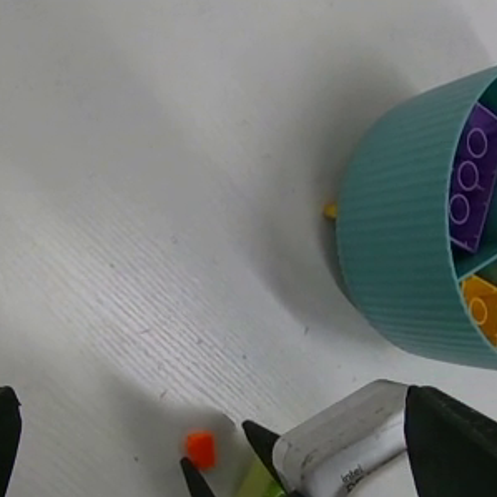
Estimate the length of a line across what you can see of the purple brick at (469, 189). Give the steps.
Actual span ~ 6.3 cm
Edges: (455, 243), (491, 111)
Span in pixels = sqrt((491 - 455)**2 + (243 - 111)**2) = 137 px
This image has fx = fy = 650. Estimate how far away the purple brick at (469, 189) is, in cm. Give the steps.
Distance = focal length * actual span / span in pixels = 650 * 6.3 / 137 = 29.9 cm
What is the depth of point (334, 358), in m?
0.361
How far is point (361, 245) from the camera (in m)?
0.315
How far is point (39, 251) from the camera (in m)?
0.279
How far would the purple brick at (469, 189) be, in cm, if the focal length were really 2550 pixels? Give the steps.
Distance = focal length * actual span / span in pixels = 2550 * 6.3 / 137 = 117.3 cm
